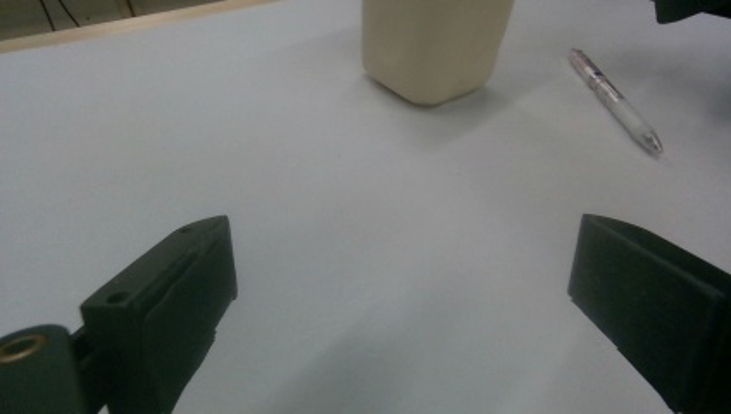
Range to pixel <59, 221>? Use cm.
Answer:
17.7
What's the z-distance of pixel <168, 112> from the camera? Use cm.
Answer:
24.6
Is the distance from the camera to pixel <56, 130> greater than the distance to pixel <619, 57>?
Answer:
No
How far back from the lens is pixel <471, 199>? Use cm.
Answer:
19.9
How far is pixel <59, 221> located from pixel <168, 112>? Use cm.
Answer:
9.9
